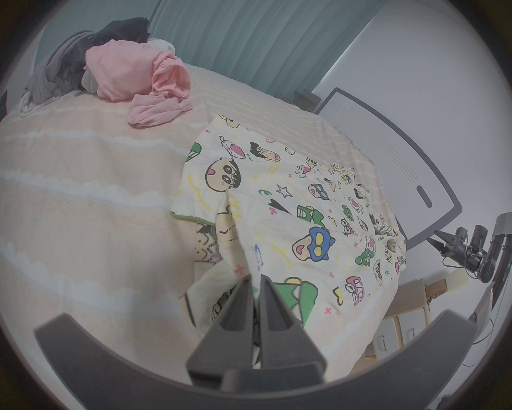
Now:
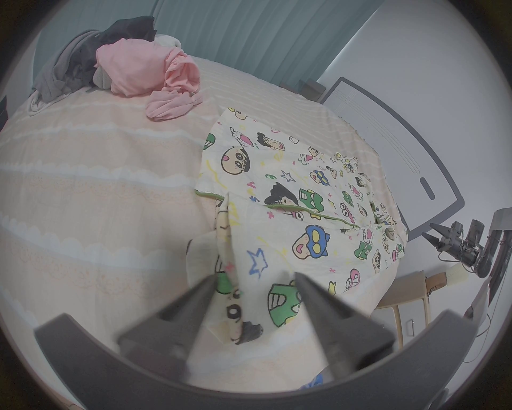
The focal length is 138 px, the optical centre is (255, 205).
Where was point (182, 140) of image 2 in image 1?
[162, 150]
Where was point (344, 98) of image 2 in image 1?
[339, 108]
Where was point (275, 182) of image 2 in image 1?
[270, 199]
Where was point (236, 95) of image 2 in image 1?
[230, 103]
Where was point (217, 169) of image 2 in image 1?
[200, 185]
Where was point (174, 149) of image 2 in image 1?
[152, 160]
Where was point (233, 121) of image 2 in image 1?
[224, 129]
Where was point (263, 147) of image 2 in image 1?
[256, 158]
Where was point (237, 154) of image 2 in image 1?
[225, 167]
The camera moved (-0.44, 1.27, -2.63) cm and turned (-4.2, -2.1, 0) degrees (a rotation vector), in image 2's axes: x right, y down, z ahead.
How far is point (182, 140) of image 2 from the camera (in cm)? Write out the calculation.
Match in image 1: (162, 150)
Lens distortion: too large to triangulate
Depth by eye ≈ 15.8 cm
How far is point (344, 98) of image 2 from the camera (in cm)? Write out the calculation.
Match in image 1: (339, 108)
Lens distortion: too large to triangulate
Depth by eye ≈ 94.2 cm
